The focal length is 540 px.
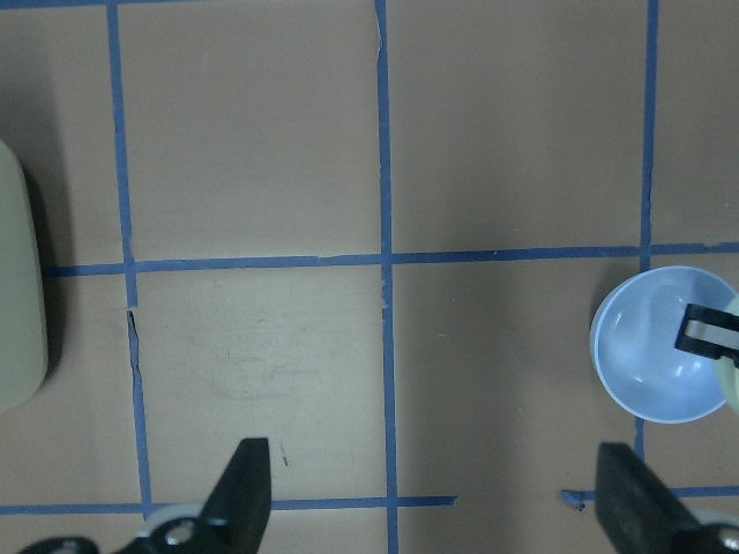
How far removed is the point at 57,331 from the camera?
1.699 feet

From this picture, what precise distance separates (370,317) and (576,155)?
0.244 meters

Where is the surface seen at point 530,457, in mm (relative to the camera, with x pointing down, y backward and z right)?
(175, -524, 155)

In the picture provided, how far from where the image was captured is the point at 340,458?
1.731 ft

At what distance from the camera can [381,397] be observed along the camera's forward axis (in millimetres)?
520

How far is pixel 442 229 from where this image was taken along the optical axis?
502mm

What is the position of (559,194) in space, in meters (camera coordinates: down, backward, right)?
(-0.079, -0.496, 0.173)

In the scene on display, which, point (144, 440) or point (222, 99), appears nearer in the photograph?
point (222, 99)

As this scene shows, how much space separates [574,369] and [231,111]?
40.5cm

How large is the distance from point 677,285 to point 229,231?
0.406 m

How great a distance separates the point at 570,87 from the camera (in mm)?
486

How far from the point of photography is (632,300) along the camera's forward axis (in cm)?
48.3

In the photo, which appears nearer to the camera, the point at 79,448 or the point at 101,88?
the point at 101,88

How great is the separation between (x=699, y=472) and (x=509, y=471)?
186 millimetres

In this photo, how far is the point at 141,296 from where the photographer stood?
0.513 meters

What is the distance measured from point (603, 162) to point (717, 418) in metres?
0.273

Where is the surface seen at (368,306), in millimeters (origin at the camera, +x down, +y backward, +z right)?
(26, -511, -3)

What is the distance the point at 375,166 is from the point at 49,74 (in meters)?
0.313

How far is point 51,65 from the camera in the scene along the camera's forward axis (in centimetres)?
49.0

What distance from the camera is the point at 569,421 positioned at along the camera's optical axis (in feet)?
1.706
